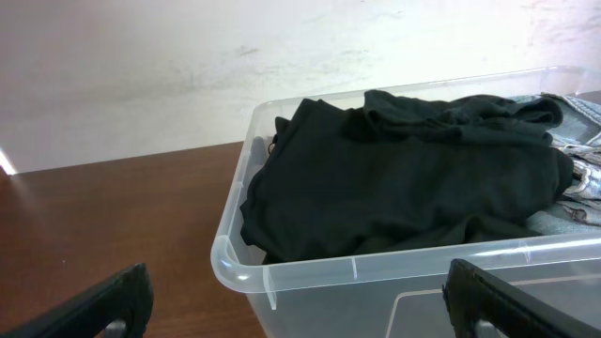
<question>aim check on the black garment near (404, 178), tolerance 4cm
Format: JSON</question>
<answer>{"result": false}</answer>
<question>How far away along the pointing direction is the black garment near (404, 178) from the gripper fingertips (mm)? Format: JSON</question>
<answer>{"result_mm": 110}</answer>
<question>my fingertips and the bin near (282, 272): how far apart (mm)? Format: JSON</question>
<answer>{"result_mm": 54}</answer>
